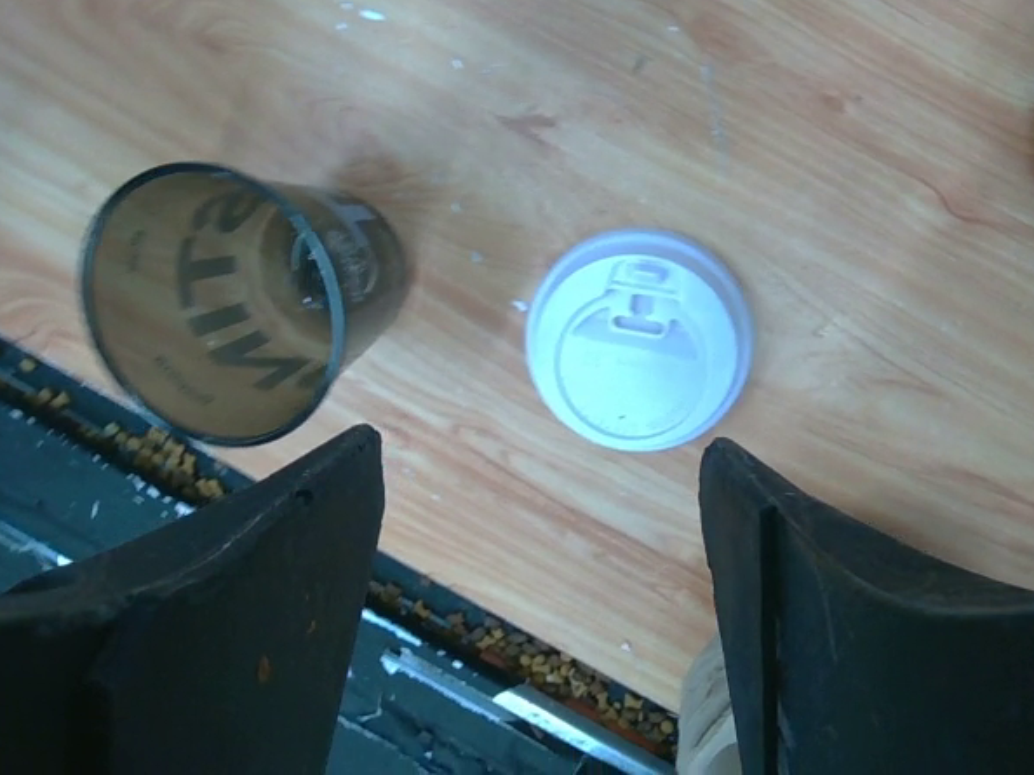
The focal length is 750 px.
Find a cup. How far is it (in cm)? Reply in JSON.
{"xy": [246, 270], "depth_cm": 27.7}
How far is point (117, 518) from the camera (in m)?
0.37
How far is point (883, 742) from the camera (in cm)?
6.2
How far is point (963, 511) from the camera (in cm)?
29.9
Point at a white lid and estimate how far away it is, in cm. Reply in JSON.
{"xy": [639, 330], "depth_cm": 28.4}
